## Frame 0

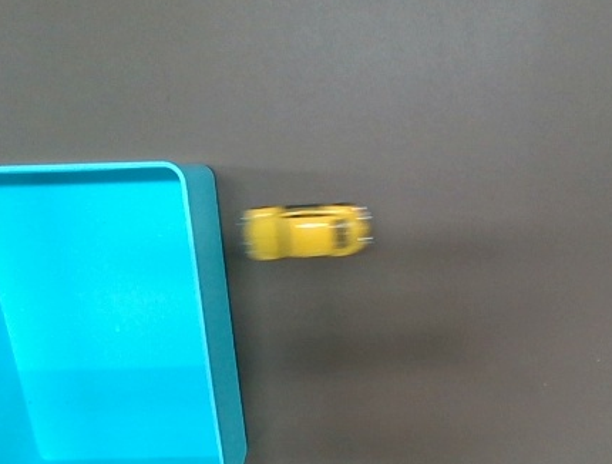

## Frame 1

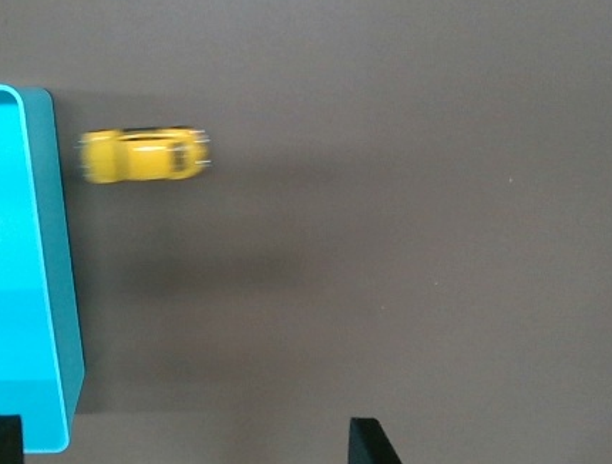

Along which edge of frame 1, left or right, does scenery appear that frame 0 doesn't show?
right
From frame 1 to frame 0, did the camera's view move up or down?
up
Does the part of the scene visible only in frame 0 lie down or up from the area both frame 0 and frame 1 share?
up
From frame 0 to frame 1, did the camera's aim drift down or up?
down
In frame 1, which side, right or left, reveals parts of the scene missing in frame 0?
right
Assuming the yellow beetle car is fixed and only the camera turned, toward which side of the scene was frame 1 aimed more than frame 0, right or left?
right
